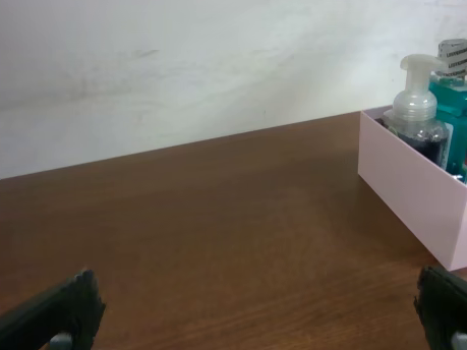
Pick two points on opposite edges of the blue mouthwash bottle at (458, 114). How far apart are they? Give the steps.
Physical size ≈ 12.9 cm
Endpoints: (448, 39), (464, 159)
Apparent size = √((464 − 448)² + (159 − 39)²) = 121 px
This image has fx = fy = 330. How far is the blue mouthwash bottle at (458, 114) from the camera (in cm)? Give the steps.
Depth = focal length × physical size / apparent size = 330 × 12.9 / 121 = 35.2 cm
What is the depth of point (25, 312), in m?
0.07
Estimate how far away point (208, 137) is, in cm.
63.1
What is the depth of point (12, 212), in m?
0.48
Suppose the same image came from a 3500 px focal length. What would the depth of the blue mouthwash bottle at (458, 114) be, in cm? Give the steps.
Depth = focal length × physical size / apparent size = 3500 × 12.9 / 121 = 373.1 cm
